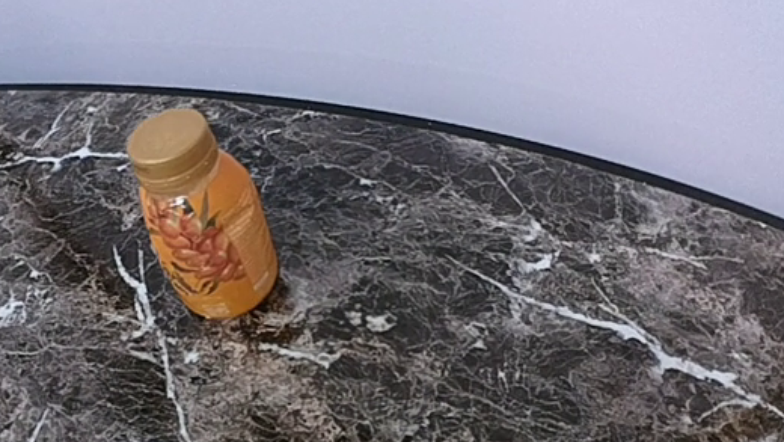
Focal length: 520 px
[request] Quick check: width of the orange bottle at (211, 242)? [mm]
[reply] 57 millimeters
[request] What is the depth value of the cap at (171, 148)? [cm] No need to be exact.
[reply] 21 centimeters
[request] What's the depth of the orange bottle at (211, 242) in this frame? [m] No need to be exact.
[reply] 0.24 meters
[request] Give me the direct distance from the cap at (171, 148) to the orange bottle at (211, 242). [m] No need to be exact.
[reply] 0.05 meters
